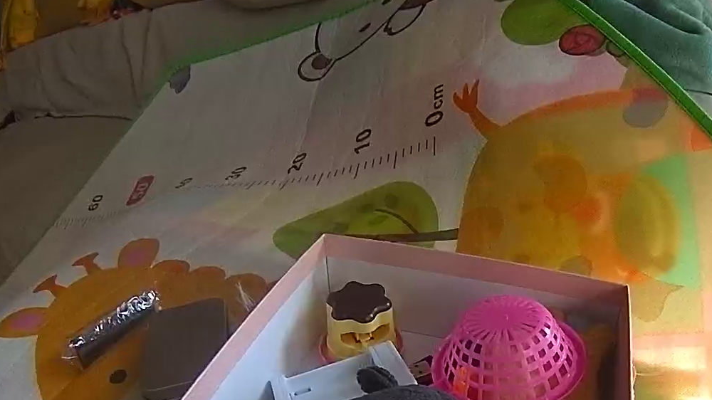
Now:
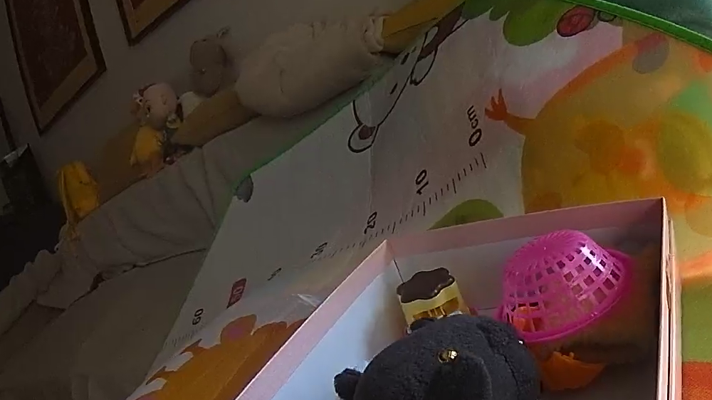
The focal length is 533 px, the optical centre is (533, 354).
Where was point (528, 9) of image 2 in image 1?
[535, 5]
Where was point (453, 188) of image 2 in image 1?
[394, 162]
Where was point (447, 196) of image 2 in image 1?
[384, 167]
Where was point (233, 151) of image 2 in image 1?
[180, 25]
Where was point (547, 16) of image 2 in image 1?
[553, 22]
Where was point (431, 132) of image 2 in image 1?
[389, 91]
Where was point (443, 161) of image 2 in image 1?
[391, 129]
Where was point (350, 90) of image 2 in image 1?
[317, 2]
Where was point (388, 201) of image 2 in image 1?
[321, 146]
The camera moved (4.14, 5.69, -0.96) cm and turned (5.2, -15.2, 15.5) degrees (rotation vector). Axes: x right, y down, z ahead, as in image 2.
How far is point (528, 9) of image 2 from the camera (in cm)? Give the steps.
Match in image 1: (535, 5)
Lens distortion: too large to triangulate
Depth ≈ 48.0 cm
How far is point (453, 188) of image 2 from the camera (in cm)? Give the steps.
Match in image 1: (394, 162)
Lens distortion: too large to triangulate
Depth ≈ 54.2 cm
